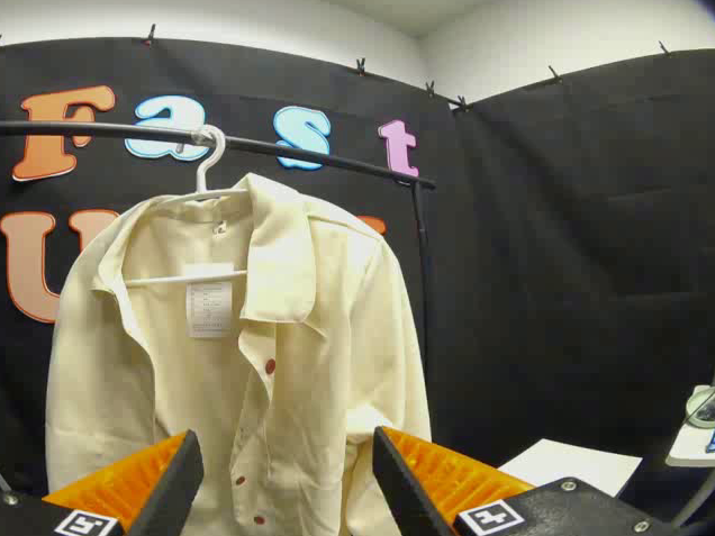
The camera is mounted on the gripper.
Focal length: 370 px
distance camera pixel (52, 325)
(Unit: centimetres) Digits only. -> 68.1
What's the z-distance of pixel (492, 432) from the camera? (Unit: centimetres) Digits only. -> 134.1
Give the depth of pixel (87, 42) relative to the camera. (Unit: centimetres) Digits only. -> 70.3
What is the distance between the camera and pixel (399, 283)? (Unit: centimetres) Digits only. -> 37.6
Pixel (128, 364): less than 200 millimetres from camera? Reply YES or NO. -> NO
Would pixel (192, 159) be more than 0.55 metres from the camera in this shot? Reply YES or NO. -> YES
